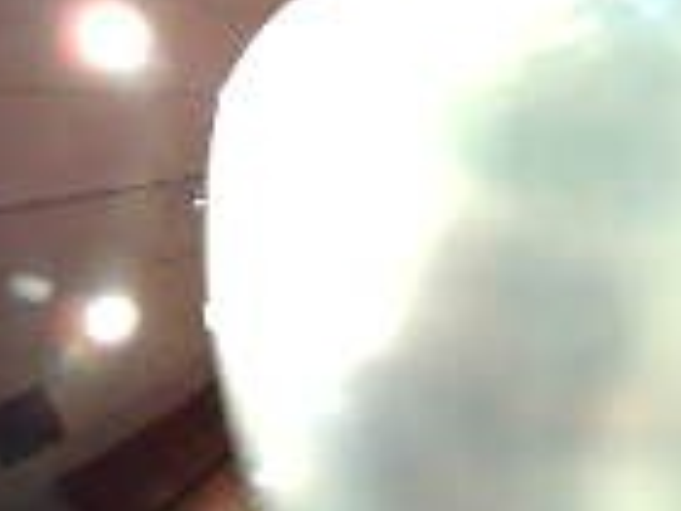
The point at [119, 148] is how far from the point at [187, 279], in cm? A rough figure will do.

118

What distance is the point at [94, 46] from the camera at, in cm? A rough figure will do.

142

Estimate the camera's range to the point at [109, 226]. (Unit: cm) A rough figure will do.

203

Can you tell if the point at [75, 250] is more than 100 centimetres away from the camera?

Yes.

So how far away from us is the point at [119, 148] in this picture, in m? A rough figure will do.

1.84

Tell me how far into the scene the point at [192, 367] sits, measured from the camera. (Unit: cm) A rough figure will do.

328

